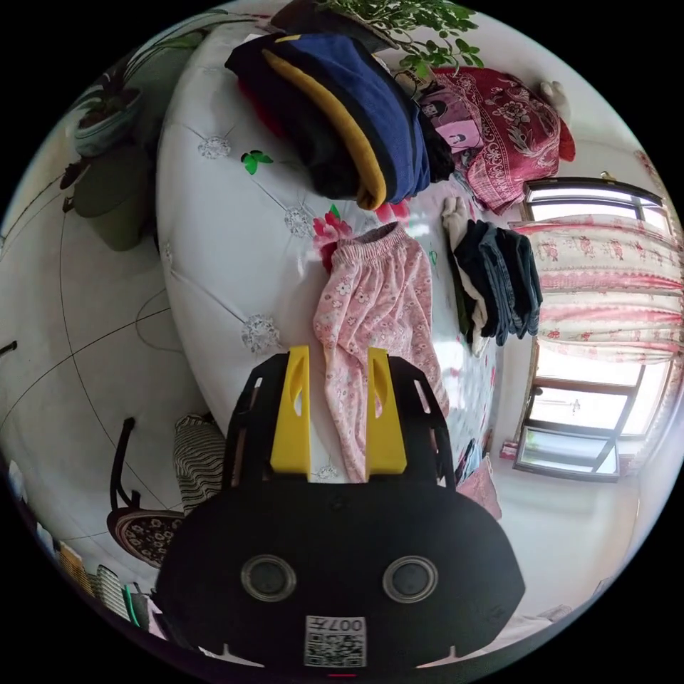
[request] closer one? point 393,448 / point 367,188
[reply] point 393,448
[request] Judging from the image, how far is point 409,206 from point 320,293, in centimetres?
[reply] 31.0 cm
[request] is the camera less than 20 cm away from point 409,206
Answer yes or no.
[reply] no
